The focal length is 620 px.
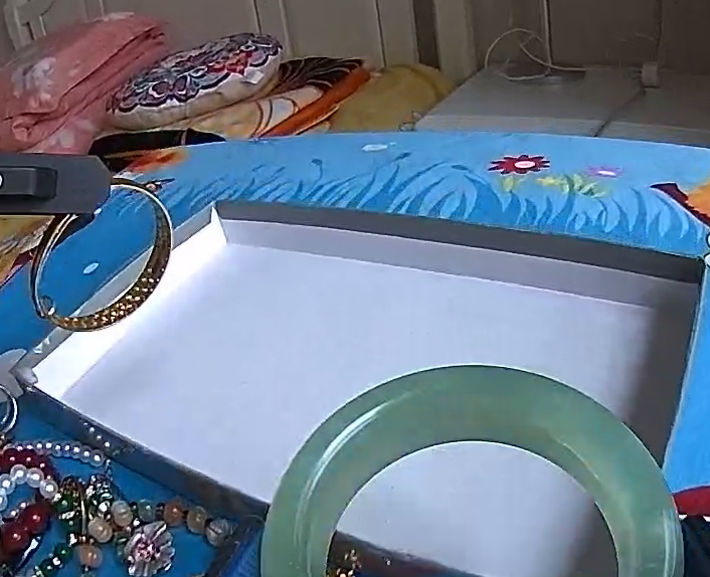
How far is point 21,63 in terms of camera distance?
50.36 inches

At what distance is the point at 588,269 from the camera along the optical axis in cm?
26.8

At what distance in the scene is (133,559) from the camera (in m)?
0.20

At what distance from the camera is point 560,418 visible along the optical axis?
0.11 meters

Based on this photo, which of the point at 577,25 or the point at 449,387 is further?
the point at 577,25

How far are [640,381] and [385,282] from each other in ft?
0.46

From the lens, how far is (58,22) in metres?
1.69

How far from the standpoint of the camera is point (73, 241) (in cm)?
48.7

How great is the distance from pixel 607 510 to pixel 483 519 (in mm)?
97

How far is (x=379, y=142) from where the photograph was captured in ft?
1.65

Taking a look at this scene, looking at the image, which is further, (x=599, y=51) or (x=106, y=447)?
(x=599, y=51)

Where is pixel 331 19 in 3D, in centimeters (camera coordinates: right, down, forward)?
(-7.4, -61.4, 132.9)

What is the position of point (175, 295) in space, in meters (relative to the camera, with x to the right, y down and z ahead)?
(-0.107, 0.002, 0.359)

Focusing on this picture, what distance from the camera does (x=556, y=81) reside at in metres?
1.06

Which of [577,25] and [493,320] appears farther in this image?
[577,25]

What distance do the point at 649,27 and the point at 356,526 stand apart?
3.884 ft

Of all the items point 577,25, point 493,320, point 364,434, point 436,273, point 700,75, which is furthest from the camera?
point 577,25

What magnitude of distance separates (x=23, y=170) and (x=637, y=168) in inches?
14.43

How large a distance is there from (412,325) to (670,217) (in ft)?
0.56

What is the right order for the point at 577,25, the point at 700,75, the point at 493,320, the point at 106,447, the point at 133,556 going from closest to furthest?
the point at 133,556
the point at 106,447
the point at 493,320
the point at 700,75
the point at 577,25

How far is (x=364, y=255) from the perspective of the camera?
339 mm

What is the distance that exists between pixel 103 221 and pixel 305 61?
892 millimetres

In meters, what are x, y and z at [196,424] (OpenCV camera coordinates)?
(-0.071, 0.058, 0.263)
